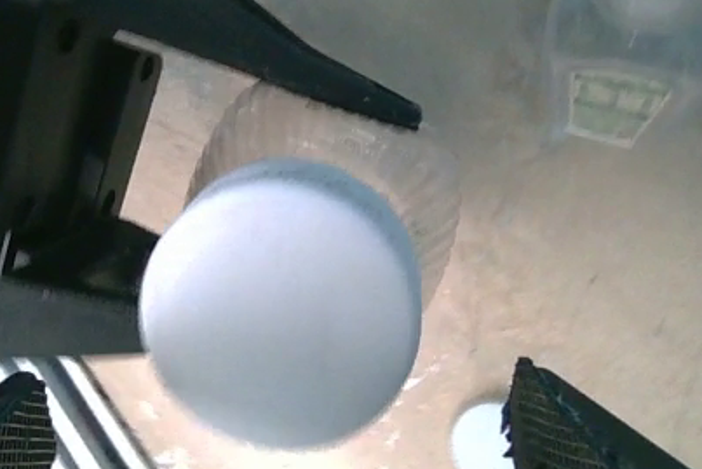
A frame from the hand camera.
To slide the bottle @ <648, 13> toward the white cap @ <281, 300>, which way do I push it, right or left, from the camera's view?
Left
Working up from the photo's lower edge, would the bottle @ <648, 13> be met sooner than the white cap @ <281, 300>?
No
A helper must lay a rope straight from the camera to one object. Which requires the longest rope, the white cap @ <281, 300> or the bottle @ <648, 13>?
The bottle
First claim: the white cap @ <281, 300> is not nearer the camera than the bottle @ <648, 13>. Second claim: the bottle @ <648, 13> is not nearer the camera than the white cap @ <281, 300>. Which is accurate, the second claim or the first claim?
The second claim
Reading the image from its left edge, does the white cap @ <281, 300> come later than the bottle @ <648, 13>?
No
